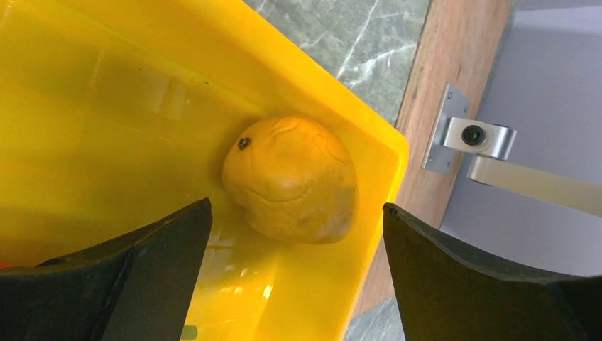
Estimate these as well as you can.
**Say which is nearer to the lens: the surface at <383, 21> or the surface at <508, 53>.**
the surface at <383, 21>

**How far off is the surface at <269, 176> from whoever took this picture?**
13.4 cm

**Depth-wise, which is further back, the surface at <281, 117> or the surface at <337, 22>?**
the surface at <337, 22>

